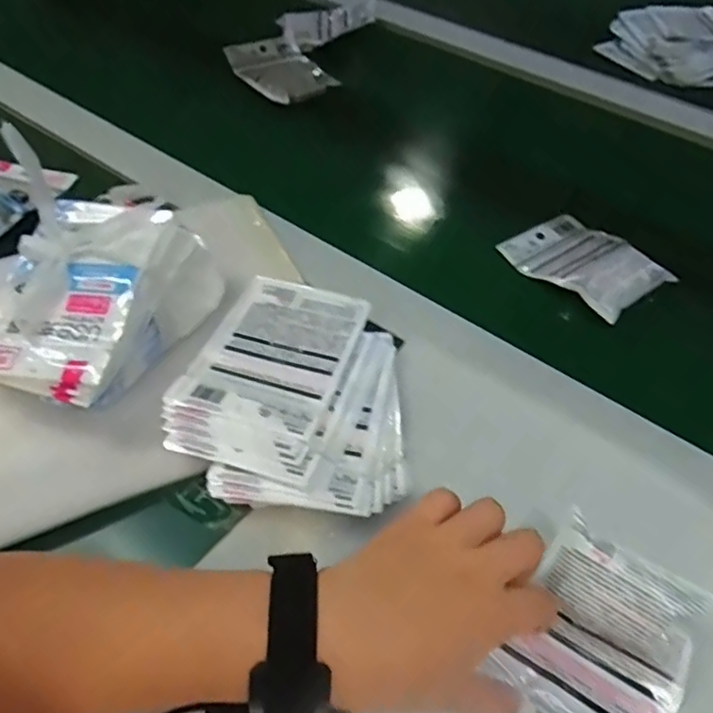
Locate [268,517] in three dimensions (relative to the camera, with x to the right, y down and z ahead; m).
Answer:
(-0.056, 0.101, 0.386)

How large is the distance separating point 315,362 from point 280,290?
0.079 meters

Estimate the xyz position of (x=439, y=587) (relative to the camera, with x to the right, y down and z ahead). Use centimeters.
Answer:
(4.0, 11.2, 29.8)

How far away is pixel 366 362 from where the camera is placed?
452 mm

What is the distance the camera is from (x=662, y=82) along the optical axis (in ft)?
2.469

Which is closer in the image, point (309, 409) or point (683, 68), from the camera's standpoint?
point (309, 409)

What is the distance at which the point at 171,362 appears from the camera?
44.6 centimetres

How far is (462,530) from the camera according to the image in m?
0.317

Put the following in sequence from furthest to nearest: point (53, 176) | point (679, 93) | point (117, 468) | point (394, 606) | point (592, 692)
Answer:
1. point (679, 93)
2. point (53, 176)
3. point (117, 468)
4. point (592, 692)
5. point (394, 606)

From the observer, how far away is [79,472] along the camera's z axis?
409 millimetres

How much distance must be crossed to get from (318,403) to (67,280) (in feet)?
0.643

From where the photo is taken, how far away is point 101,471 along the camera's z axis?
406mm

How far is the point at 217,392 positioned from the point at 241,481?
6.8 cm

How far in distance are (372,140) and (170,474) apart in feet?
1.850

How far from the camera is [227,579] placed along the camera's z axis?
0.299 meters

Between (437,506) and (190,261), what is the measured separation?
26.4 cm

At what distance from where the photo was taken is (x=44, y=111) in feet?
2.734

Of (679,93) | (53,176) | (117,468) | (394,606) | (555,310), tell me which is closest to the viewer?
(394,606)

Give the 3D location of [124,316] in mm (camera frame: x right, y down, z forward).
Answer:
(-157, -27, 412)

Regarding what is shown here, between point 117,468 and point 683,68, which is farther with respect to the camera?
point 683,68

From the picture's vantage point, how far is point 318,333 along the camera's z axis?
0.464 meters

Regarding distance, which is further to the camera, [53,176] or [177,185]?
[177,185]

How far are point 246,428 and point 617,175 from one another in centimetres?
52.3
